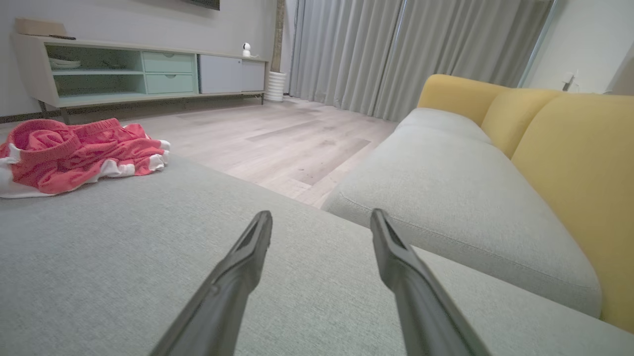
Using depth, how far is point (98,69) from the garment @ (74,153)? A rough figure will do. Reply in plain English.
About 1744 millimeters.

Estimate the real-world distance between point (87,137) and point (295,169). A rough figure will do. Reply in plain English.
approx 1108 millimeters

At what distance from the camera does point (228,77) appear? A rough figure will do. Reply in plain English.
Somewhere near 2349 millimeters.

